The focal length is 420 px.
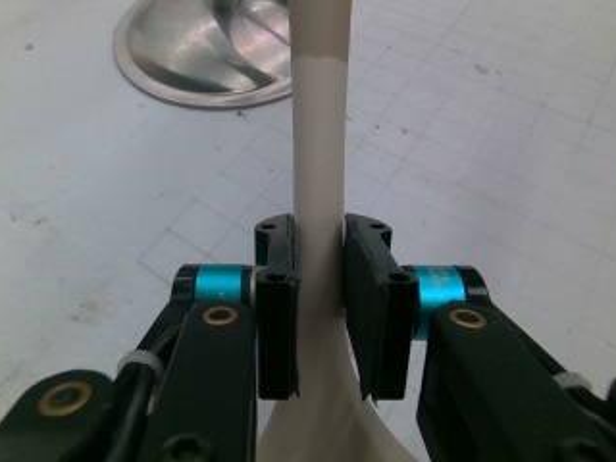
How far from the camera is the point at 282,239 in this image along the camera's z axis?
8.9 centimetres

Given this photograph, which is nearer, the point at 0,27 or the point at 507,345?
the point at 507,345

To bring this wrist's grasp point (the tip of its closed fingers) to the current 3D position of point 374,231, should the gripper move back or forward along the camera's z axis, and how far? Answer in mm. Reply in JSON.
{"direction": "back", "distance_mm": 18}

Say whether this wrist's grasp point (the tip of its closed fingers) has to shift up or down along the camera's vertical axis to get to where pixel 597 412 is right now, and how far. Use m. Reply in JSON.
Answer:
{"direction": "down", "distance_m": 0.018}

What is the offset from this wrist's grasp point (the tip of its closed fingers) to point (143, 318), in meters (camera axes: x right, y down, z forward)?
(-0.069, 0.029, 0.052)

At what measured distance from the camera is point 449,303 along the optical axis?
7.4cm

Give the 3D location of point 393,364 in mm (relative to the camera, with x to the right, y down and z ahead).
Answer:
(15, 24, 76)

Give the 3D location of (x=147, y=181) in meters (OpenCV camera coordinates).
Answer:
(-0.081, -0.025, 0.203)

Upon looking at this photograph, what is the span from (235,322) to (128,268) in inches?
5.17

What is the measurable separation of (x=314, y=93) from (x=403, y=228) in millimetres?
111

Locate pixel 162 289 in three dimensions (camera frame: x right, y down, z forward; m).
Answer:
(-0.062, 0.025, 0.172)

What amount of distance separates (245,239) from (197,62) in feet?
0.416

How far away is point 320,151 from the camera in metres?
0.096

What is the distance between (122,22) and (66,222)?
0.519ft

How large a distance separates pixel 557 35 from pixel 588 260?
176 mm

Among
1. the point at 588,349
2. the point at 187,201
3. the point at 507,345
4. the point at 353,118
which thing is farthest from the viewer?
the point at 353,118

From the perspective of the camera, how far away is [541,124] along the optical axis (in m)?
0.237

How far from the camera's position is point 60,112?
22.7cm

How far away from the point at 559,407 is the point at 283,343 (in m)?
0.041

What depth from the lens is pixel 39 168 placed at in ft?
0.672

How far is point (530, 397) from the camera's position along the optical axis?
52mm

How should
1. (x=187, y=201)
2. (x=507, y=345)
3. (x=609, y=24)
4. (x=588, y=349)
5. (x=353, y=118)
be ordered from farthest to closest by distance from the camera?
(x=609, y=24) → (x=353, y=118) → (x=187, y=201) → (x=588, y=349) → (x=507, y=345)

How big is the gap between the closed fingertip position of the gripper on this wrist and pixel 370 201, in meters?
0.095

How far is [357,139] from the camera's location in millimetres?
224

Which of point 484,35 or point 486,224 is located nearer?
point 486,224

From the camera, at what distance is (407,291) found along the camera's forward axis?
0.073 meters

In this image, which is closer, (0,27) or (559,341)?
(559,341)
